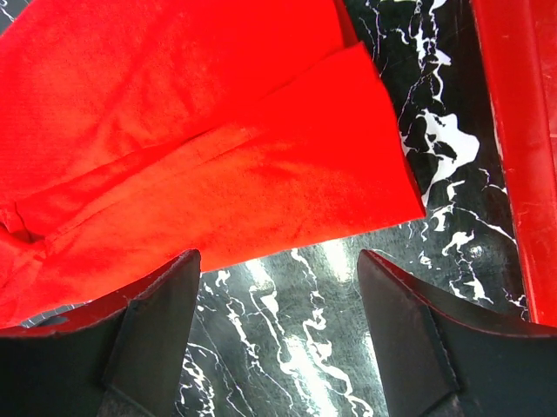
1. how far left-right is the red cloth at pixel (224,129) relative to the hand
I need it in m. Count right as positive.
-0.036
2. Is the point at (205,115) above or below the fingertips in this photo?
above
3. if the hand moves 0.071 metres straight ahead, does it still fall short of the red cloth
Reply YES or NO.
YES
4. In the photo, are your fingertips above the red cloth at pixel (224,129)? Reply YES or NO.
NO
